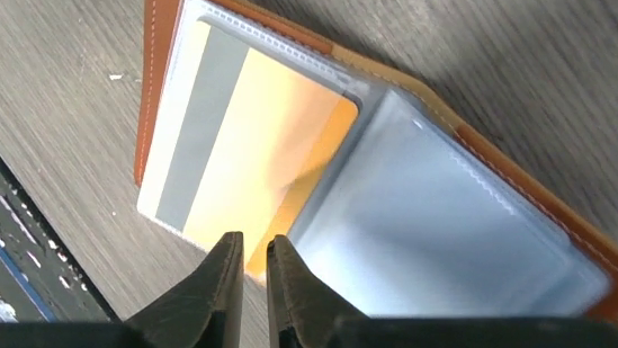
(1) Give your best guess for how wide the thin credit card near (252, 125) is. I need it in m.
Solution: Looks like 0.058 metres.
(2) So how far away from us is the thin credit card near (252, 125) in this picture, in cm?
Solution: The camera is 15.3 centimetres from the thin credit card near (252, 125).
